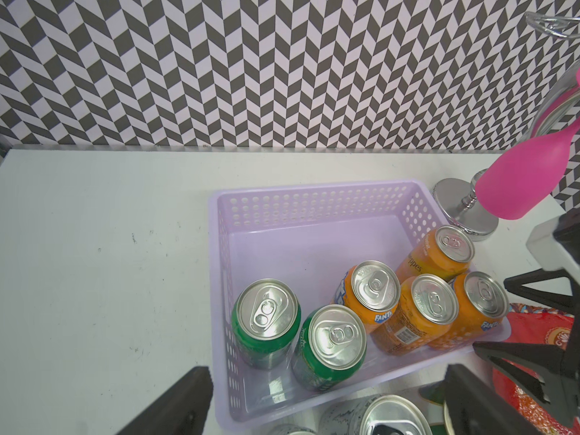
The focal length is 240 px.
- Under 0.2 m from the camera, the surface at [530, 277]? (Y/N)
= N
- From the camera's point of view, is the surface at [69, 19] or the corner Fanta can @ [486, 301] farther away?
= surface at [69, 19]
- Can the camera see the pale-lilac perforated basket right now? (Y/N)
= Y
